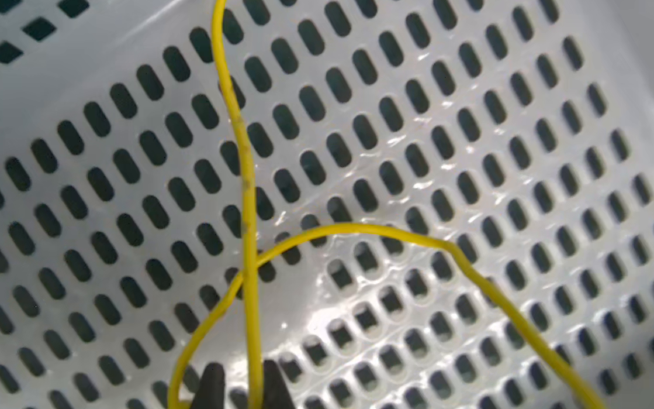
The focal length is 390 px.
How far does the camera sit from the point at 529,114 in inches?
5.44

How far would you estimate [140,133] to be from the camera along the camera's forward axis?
108 millimetres

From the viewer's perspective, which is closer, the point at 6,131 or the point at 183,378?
the point at 6,131

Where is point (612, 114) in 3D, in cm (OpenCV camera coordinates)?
(8.7, -2.8, 14.5)

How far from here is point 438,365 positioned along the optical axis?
14.5cm

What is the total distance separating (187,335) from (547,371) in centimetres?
12.0

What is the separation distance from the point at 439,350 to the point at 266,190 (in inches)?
2.99

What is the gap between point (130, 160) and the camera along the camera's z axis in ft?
0.36

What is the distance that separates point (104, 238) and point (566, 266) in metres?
0.15

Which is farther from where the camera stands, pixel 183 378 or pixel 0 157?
pixel 183 378

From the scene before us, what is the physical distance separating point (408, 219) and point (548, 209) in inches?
1.79

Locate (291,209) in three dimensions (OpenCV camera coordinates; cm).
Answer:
(-1.2, 0.1, 12.4)

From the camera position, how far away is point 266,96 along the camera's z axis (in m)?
0.12

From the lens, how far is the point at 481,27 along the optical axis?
0.13m

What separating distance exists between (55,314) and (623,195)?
0.18m

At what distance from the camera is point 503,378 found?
0.498 ft

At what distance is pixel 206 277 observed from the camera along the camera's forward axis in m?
0.12

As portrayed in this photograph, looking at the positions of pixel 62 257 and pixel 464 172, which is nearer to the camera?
pixel 62 257

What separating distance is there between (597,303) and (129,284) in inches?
6.01

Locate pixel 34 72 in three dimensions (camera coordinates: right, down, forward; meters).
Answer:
(-0.081, -0.034, 0.092)

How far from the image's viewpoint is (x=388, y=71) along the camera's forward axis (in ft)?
0.41
